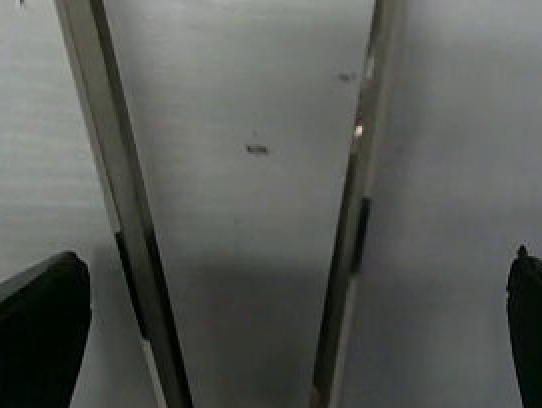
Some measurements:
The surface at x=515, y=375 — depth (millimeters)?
160 mm.

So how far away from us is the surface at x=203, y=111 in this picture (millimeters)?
151 mm.

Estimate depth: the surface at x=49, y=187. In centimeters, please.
15.5 cm.

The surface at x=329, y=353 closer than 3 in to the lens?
No.

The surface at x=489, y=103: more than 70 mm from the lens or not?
Yes.

